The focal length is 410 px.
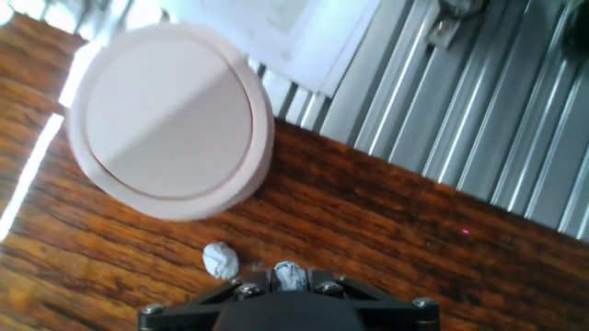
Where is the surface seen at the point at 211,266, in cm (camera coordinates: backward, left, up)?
(-41.5, 8.6, -10.4)

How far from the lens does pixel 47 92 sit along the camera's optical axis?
17.67 inches

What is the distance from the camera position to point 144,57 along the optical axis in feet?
0.934

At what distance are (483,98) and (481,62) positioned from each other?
0.042 m

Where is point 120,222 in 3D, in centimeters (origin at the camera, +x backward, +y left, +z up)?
(-44.0, 18.7, -6.5)

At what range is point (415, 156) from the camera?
0.454m

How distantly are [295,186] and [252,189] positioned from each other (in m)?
0.113

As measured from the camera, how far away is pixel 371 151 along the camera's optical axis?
453 mm

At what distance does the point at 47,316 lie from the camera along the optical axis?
43.1cm

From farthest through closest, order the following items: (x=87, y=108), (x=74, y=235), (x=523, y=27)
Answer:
1. (x=523, y=27)
2. (x=74, y=235)
3. (x=87, y=108)

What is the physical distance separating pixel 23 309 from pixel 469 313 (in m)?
0.466

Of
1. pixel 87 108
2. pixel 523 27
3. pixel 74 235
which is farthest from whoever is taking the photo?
pixel 523 27

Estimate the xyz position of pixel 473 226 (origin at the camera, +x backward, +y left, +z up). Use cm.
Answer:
(-44.9, -18.9, -7.0)

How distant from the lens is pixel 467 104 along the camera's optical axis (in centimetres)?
46.1

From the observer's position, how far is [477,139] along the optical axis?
0.458 m

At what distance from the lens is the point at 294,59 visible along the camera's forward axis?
1.500ft

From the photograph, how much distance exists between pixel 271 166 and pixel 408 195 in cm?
15.1

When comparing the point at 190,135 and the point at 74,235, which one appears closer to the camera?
the point at 190,135

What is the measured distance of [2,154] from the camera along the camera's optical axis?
44.3 centimetres

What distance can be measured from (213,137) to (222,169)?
0.024 m

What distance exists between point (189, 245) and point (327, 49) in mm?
259

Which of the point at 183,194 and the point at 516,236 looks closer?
the point at 183,194

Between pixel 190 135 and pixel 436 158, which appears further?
pixel 436 158
